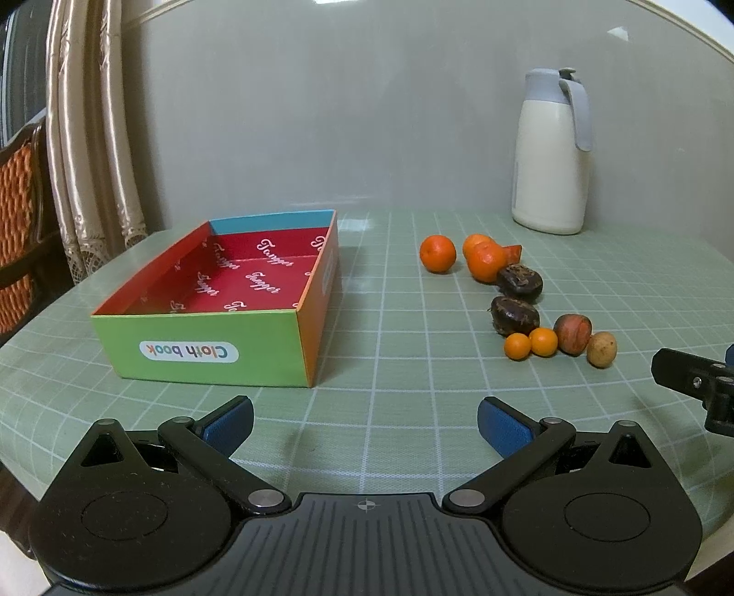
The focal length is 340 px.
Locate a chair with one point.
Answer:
(19, 220)

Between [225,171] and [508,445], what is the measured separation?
2.266 ft

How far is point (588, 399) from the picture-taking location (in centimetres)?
18.6

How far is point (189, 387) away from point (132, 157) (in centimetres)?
68.7

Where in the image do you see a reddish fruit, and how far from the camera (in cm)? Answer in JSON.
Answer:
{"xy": [572, 333], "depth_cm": 21.4}

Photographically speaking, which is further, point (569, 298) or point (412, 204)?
point (412, 204)

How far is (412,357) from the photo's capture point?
9.46 inches

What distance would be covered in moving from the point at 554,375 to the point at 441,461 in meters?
0.109

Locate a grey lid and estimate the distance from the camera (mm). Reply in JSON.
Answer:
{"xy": [544, 86], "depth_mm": 372}

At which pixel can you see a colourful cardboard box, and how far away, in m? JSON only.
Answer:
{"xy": [193, 346], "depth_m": 0.196}

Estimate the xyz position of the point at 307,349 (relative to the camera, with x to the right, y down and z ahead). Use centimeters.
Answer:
(-3.6, 2.0, 20.7)

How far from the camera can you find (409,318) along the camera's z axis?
286mm

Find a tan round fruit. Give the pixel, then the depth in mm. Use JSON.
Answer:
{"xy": [602, 350], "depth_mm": 199}

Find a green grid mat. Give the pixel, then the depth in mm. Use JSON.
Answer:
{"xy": [390, 321], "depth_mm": 283}

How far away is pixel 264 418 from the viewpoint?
0.628 ft

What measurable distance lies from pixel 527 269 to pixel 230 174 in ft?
1.906

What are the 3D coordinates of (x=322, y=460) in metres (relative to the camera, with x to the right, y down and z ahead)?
(-0.023, 0.075, 0.166)

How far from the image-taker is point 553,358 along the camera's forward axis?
0.226 metres

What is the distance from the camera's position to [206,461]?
0.071 metres

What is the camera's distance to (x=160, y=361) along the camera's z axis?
0.205 metres

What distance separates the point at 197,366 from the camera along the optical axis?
20.6 cm

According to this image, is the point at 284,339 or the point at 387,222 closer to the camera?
the point at 284,339

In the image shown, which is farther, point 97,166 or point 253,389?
point 97,166
